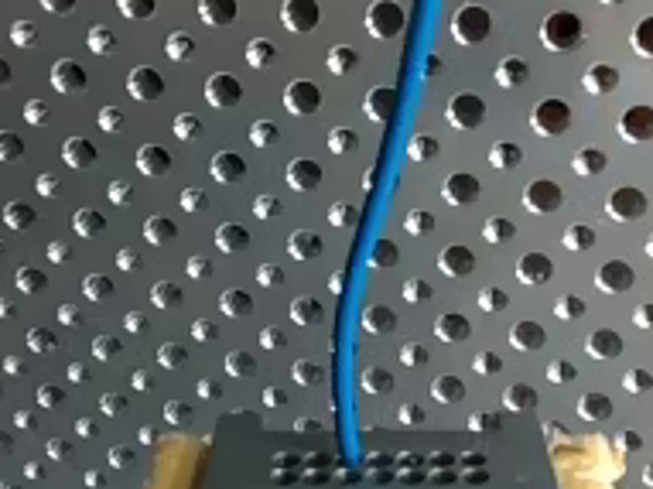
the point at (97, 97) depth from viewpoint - 26.6cm.
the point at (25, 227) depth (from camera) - 28.8cm.
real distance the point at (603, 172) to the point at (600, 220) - 1.2cm.
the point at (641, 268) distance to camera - 25.4cm.
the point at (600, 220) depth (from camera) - 25.2cm.
